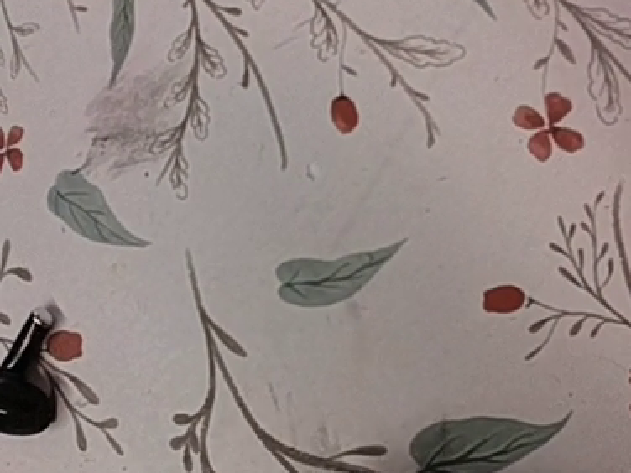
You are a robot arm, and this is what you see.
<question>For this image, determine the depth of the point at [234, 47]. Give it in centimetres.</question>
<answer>12.4 cm.</answer>
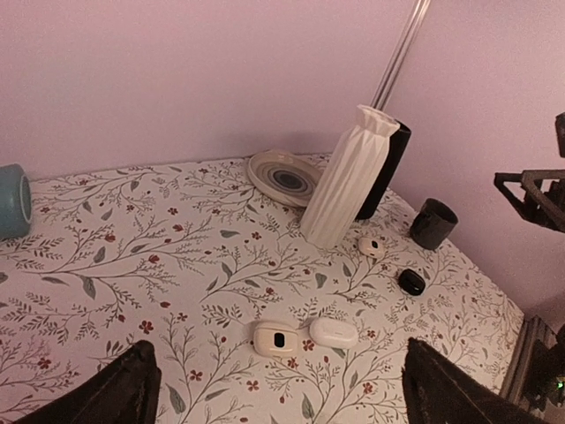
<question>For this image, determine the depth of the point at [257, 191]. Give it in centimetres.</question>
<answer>59.3 cm.</answer>
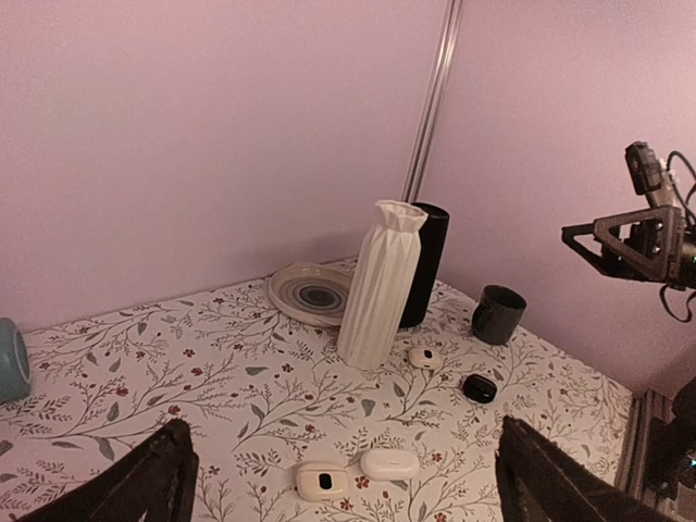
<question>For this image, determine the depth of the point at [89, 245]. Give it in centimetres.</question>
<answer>45.0 cm.</answer>
